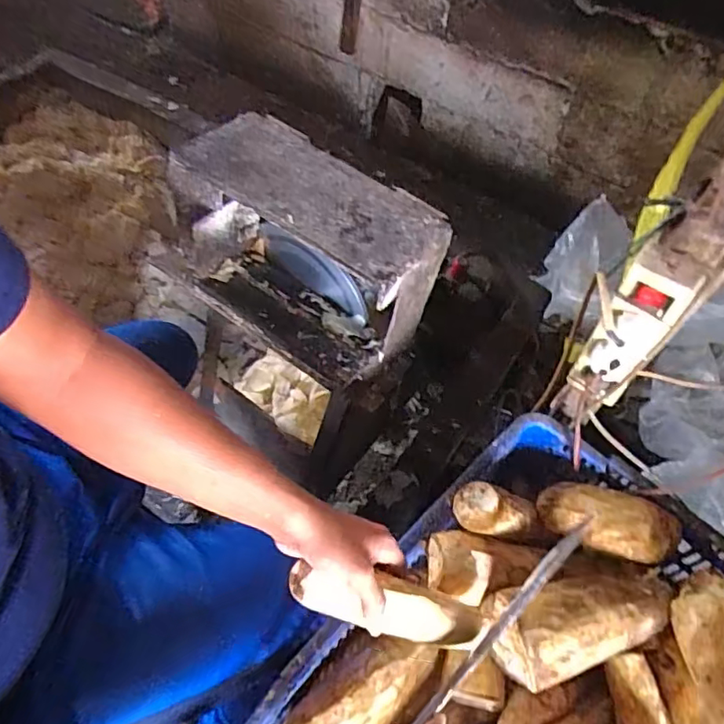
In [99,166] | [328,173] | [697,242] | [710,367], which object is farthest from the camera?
[99,166]

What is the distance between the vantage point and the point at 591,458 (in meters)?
0.697

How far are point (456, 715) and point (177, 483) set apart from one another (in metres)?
0.424

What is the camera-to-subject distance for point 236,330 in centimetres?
147.4

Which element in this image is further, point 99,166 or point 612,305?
point 99,166

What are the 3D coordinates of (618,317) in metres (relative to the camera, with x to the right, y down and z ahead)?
(0.239, -0.041, 0.527)

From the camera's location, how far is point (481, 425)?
1.335m

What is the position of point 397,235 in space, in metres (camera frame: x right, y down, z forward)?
(0.043, -0.153, 0.685)

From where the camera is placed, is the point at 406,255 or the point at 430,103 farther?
the point at 430,103

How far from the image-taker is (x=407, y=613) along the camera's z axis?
514mm

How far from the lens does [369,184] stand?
0.738 m

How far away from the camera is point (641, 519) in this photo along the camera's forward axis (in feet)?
2.080

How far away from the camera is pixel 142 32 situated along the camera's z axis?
7.223 feet

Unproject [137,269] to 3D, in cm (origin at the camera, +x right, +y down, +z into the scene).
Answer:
(-58.3, -24.0, 147.1)

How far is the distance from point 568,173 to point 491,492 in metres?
1.446

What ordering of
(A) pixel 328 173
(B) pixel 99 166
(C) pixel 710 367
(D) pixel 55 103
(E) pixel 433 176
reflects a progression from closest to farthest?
1. (A) pixel 328 173
2. (C) pixel 710 367
3. (B) pixel 99 166
4. (D) pixel 55 103
5. (E) pixel 433 176

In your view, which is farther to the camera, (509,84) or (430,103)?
(430,103)

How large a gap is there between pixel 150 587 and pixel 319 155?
55.3cm

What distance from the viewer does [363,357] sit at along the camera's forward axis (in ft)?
2.503

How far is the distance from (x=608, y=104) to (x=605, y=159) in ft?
0.525

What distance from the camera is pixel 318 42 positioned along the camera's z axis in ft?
5.974

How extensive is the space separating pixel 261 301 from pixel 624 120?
127.5 centimetres

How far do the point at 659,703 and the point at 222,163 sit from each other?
77.6cm
